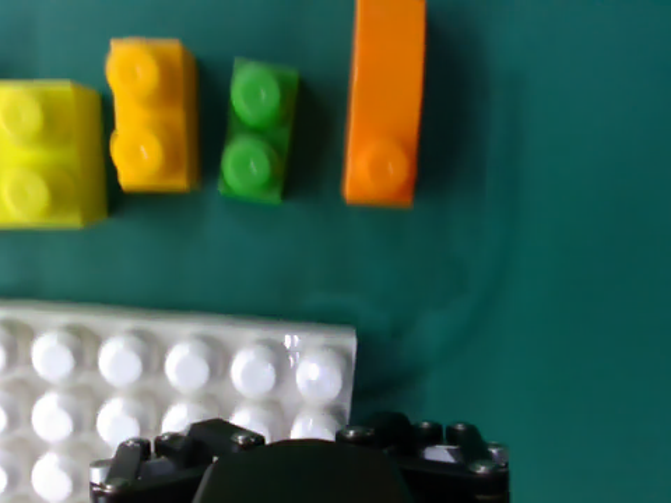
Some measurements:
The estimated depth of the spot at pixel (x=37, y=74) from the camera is 315 millimeters.
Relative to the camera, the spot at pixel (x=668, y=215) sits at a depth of 340 millimeters.
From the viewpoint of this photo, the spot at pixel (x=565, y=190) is 336 millimeters away.
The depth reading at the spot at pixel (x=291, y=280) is 337 millimeters.
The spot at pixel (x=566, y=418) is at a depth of 355 millimeters.
